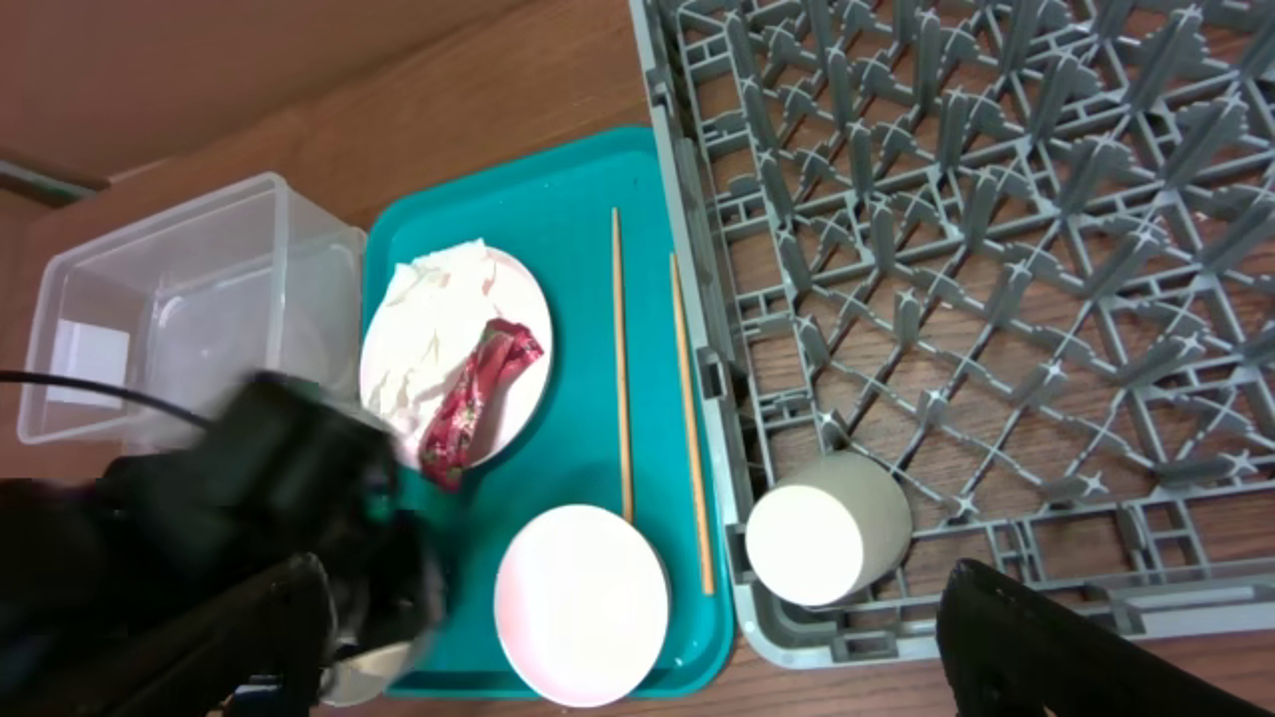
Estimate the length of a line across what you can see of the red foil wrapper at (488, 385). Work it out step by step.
Real span ≈ 13.4 cm
Edges: (432, 481), (524, 325)
Apparent span = sqrt((524 - 432)^2 + (481 - 325)^2) = 181 px
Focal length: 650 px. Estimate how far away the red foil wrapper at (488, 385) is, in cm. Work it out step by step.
Depth = focal length * real span / apparent span = 650 * 13.4 / 181 = 48.1 cm
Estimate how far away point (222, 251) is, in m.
0.629
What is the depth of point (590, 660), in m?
0.418
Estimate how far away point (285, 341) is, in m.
0.492
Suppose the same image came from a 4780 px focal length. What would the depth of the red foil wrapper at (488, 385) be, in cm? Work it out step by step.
Depth = focal length * real span / apparent span = 4780 * 13.4 / 181 = 353.9 cm
